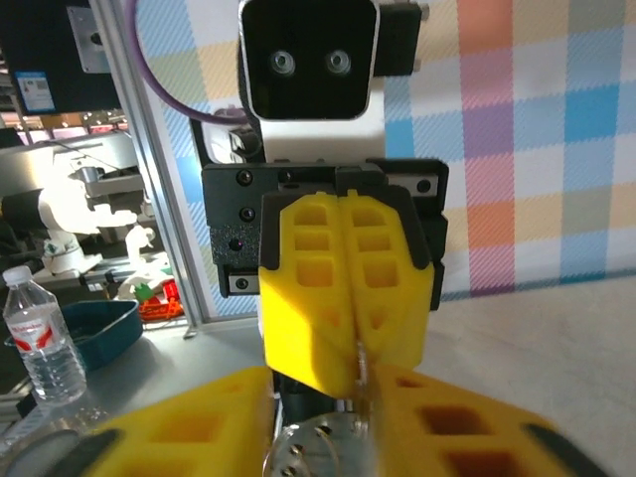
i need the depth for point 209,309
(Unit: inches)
Somewhere near 32.1 in.

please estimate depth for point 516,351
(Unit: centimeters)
Somewhere near 56.6 cm.

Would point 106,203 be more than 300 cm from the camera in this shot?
no

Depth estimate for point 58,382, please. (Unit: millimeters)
Somewhere near 615 mm.

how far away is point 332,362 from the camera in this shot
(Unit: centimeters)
About 9.4 cm from the camera.

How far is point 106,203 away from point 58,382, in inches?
About 26.8 in.

